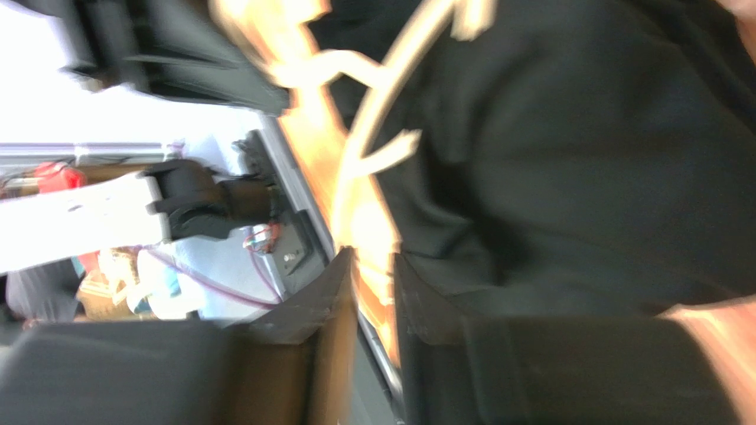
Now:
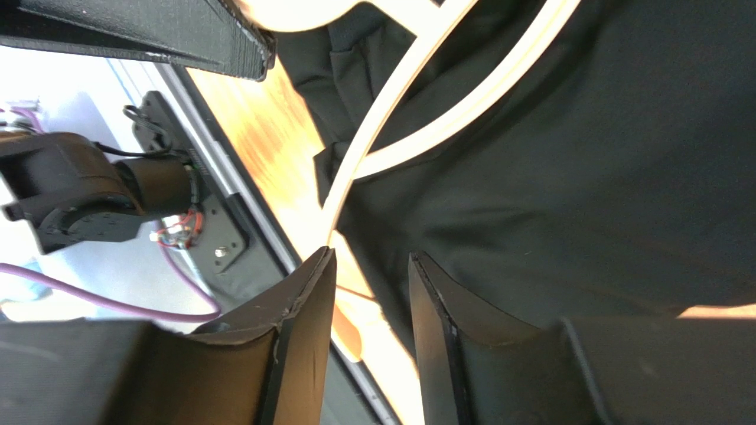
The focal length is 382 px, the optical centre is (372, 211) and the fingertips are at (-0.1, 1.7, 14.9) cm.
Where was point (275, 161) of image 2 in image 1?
[331, 184]
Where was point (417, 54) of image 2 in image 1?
[378, 100]
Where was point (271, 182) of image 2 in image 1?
[328, 201]
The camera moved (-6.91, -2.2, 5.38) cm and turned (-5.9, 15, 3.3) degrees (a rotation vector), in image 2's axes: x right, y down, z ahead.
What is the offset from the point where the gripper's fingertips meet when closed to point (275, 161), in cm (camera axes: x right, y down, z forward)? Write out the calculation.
Same point in image 1: (331, 184)
Lens distortion: small
Corrected for the turn = (331, 184) rotated by (5.9, -15, -3.3) degrees = (220, 146)
Shift in x = 220 - 275 = -55 px
Pixels from centre = 220 - 372 = -152 px
Depth = (focal length * move right - pixels from centre * move ahead) / shift = (382 * (-6.91) - (-152) * 5.38) / (-55) = (-2639.62 - (-817.76)) / (-55) = -1821.86 / (-55) = 33.1 cm
Right of the camera = (x - centre x) * depth / focal length = (275 - 372) * 33.1 / 382 = -8.4 cm
Down from the camera = (y - centre y) * depth / focal length = (161 - 211) * 33.1 / 382 = -4.3 cm
Offset = (right, down, depth) - fingertips = (-8.4, -4.3, 33.1) - (-0.1, 1.7, 14.9) = (-8.3, -6.0, 18.2) cm
If I closed now, would that point be between the fingertips? no
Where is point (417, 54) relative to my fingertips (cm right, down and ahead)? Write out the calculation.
Same point in image 1: (378, 100)
Lens distortion: small
Corrected for the turn = (378, 100) rotated by (5.9, -15, -3.3) degrees = (266, 54)
Shift in x = 266 - 417 = -151 px
Pixels from centre = 266 - 372 = -106 px
Depth = (focal length * move right - pixels from centre * move ahead) / shift = (382 * (-6.91) - (-106) * 5.38) / (-151) = (-2639.62 - (-570.28)) / (-151) = -2069.34 / (-151) = 13.7 cm
Right of the camera = (x - centre x) * depth / focal length = (417 - 372) * 13.7 / 382 = 1.6 cm
Down from the camera = (y - centre y) * depth / focal length = (54 - 211) * 13.7 / 382 = -5.6 cm
Offset = (right, down, depth) - fingertips = (1.6, -5.6, 13.7) - (-0.1, 1.7, 14.9) = (1.7, -7.3, -1.2) cm
If I closed now, would that point be between the fingertips? no
